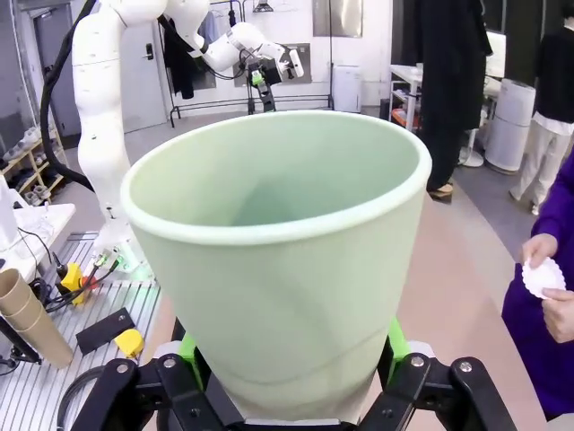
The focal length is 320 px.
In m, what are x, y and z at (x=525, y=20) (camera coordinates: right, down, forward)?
(3.192, -2.786, 2.899)

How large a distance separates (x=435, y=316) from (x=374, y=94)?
408.5cm

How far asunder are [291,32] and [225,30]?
0.789m

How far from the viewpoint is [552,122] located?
1.682m

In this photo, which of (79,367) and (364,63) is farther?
(364,63)

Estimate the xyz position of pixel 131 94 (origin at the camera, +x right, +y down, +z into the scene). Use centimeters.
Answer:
(-200.5, -166.5, 356.8)

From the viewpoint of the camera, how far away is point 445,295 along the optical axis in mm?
515

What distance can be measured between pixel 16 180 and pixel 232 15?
2.879m

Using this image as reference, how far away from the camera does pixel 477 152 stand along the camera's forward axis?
2.932 meters

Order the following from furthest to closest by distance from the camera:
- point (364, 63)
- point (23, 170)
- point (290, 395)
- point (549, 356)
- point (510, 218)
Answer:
1. point (364, 63)
2. point (23, 170)
3. point (510, 218)
4. point (549, 356)
5. point (290, 395)

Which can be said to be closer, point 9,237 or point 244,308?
point 244,308

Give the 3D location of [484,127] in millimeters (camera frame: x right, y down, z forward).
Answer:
(2082, -1055, 2931)

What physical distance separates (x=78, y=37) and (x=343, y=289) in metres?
0.711

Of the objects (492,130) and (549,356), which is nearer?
(549,356)

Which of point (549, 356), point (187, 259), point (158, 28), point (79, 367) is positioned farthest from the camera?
point (158, 28)

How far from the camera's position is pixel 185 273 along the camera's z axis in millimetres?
64

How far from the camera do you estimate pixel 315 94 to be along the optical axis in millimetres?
3901

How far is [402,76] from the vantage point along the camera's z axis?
2790 millimetres

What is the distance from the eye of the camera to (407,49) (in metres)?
3.531

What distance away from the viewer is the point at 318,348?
7.8 cm

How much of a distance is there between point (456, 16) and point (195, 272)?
212.6 centimetres

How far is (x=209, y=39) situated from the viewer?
3332 millimetres

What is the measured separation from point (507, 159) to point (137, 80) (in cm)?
420.3
